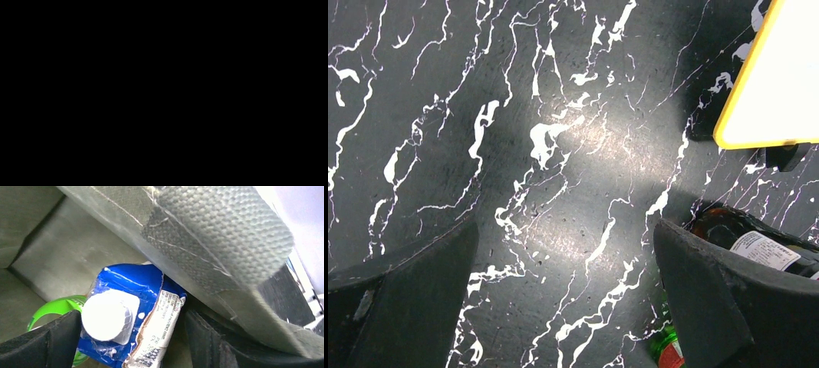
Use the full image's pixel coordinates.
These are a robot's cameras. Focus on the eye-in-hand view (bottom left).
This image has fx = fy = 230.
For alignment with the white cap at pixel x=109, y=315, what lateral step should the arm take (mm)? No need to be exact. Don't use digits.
Fourteen millimetres left
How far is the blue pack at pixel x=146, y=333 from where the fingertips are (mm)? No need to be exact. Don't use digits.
Seventeen millimetres
